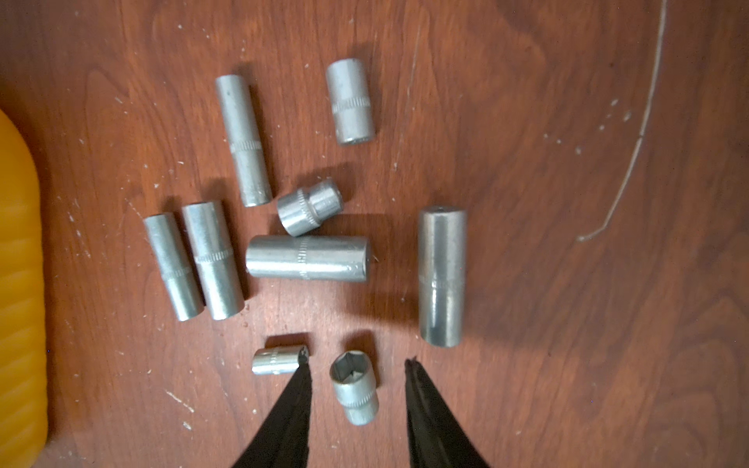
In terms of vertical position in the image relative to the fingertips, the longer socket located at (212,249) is further up.
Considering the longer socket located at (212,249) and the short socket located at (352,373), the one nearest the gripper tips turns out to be the short socket.
